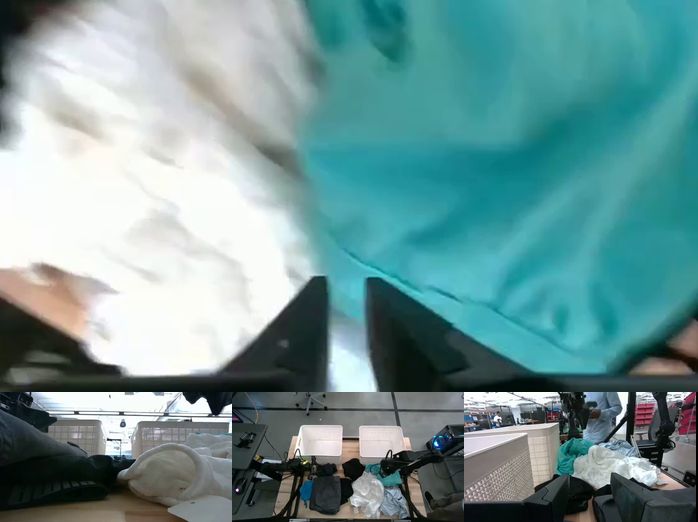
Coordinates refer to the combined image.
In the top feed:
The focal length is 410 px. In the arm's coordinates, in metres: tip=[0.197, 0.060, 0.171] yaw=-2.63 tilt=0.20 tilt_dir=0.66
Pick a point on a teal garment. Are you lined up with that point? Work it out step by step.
Teal garment: pixel (507, 161)
Going straight down, the gripper lands at: (384, 152)
Gap right in the image: about 0.079 m
Gap up in the image: about -0.002 m
Image right, in the arm's axes = (cos(yaw), sin(yaw)) = (cos(-2.63), sin(-2.63)) = (-0.872, -0.490)
Image up, in the arm's axes = (-sin(yaw), cos(yaw)) = (0.490, -0.872)
Move = gap right * image right + gap up * image up = 0.079 * (-0.872, -0.490) + (-0.002) * (0.490, -0.872) = (-0.070, -0.037) m
Goal = tip + move = (0.197, 0.060) + (-0.070, -0.037) = (0.127, 0.023) m
Distance to move = sqrt((-0.070)^2 + (-0.037)^2) = 0.079 m
Lined up (within 0.02 m)? 0.079 >= 0.02, so no
